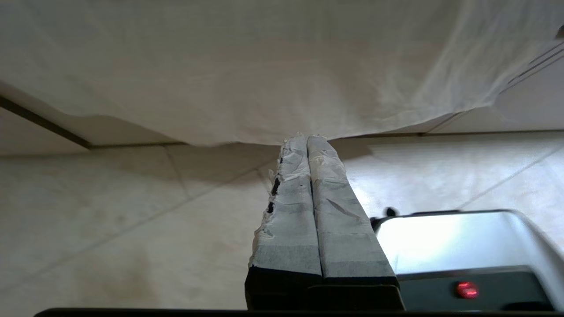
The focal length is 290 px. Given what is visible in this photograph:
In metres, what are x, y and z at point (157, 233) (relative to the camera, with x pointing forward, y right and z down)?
(0.670, -0.293, 0.166)

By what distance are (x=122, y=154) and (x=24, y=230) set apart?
10.67 inches

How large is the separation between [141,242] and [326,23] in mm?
613

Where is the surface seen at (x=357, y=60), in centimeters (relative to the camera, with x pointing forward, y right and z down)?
(34.6, 9.0, -12.5)

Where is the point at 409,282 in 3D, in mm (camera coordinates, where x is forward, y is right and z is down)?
(447, 199, 189)

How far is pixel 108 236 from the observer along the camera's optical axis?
662 millimetres

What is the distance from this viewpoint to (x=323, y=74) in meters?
0.357

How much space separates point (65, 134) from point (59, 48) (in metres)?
0.313

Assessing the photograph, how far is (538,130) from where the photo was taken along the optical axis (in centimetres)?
79.2

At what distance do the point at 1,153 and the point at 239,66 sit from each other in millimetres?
630

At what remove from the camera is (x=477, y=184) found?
2.467 feet

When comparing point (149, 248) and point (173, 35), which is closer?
point (173, 35)

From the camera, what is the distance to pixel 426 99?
0.411m

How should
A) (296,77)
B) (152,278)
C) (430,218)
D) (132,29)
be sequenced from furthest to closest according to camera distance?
(152,278), (430,218), (296,77), (132,29)

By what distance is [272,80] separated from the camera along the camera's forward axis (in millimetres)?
363

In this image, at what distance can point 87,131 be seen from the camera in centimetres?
56.5

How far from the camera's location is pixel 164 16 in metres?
0.302

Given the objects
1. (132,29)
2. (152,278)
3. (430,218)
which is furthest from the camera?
(152,278)

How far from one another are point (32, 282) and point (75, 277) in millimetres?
89

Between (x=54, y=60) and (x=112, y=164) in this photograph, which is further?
(x=112, y=164)

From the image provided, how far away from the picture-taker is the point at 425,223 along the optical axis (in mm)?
469

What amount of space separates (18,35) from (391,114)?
1.517 ft

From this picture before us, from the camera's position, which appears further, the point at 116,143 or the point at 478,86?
the point at 116,143
